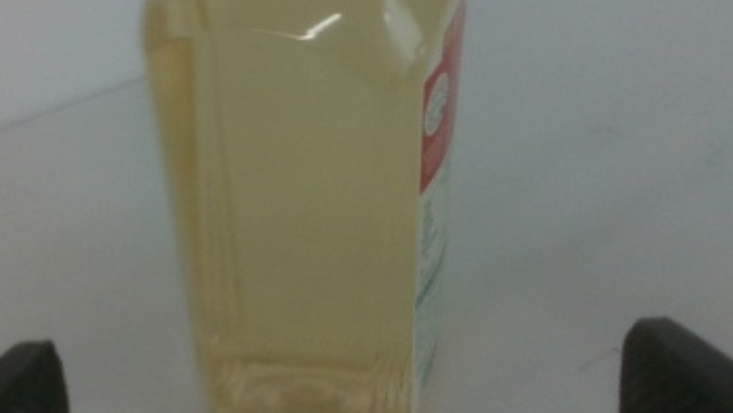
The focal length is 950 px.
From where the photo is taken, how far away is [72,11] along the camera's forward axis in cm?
35.2

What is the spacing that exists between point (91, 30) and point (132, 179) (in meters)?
0.069

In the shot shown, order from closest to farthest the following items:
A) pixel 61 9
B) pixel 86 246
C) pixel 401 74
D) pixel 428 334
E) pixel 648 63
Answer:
1. pixel 401 74
2. pixel 428 334
3. pixel 86 246
4. pixel 61 9
5. pixel 648 63

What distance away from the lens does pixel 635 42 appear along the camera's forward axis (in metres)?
0.404

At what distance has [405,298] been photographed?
0.754 feet

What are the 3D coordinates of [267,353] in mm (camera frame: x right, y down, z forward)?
(-25, 37, 237)

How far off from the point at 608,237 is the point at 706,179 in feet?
0.164

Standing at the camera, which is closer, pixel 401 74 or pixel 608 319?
pixel 401 74

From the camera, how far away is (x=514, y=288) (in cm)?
29.4

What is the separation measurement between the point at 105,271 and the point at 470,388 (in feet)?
0.393

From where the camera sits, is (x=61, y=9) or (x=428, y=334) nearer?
(x=428, y=334)

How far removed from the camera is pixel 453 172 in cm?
33.4

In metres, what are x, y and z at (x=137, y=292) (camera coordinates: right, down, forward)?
(-0.071, 0.027, 0.292)

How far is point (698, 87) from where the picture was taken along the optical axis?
37.9cm

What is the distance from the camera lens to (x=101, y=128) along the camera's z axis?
0.357m

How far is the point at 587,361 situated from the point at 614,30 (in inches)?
7.52

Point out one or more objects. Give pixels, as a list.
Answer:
- yellow-liquid bottle (311, 160)

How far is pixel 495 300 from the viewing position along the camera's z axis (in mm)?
290
